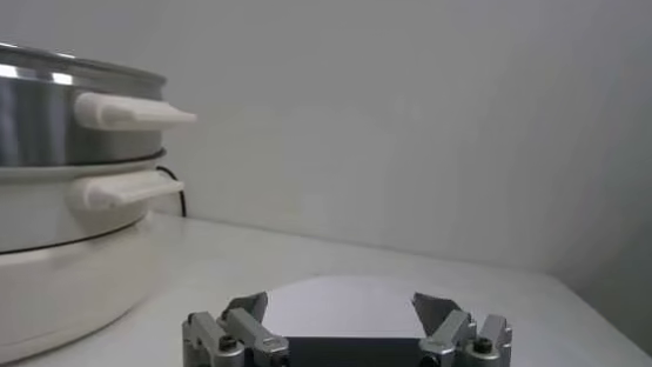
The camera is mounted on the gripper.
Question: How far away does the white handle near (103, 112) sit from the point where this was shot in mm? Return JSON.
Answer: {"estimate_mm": 265}

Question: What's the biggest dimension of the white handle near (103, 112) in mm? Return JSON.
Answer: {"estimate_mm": 90}

